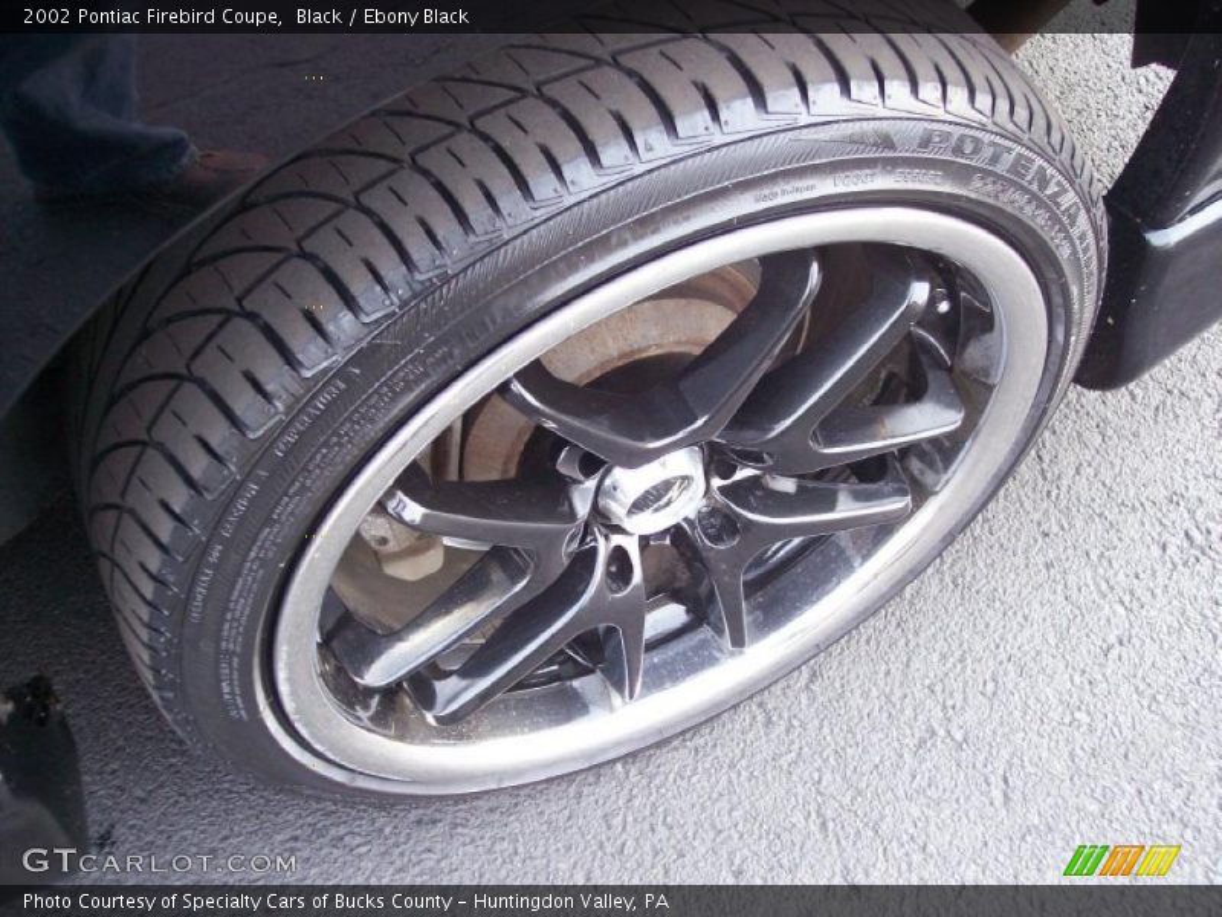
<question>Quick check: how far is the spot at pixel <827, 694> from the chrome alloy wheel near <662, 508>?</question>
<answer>25.6 centimetres</answer>
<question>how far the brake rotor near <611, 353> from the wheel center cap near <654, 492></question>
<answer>8.4 centimetres</answer>
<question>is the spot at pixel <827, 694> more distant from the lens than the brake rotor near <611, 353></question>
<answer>Yes</answer>
